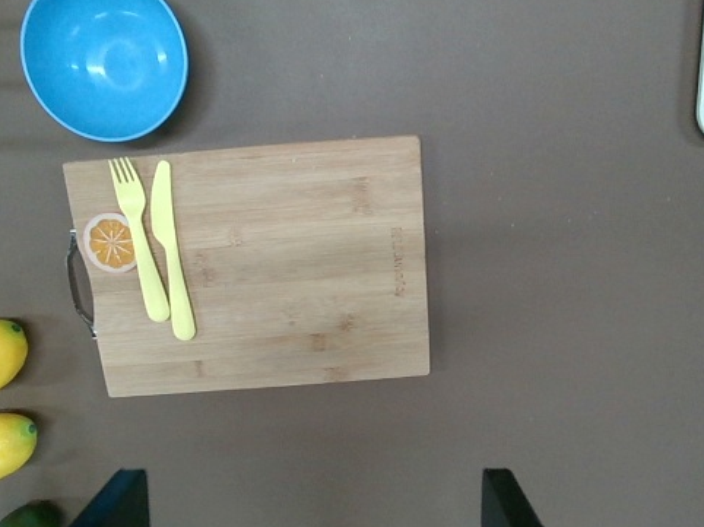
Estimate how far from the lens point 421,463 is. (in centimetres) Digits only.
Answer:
60.9
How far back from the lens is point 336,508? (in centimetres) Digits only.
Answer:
62.0
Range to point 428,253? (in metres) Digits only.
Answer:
0.556
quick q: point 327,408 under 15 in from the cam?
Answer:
no
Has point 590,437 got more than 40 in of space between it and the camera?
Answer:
no
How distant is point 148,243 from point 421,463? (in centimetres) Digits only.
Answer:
36.4
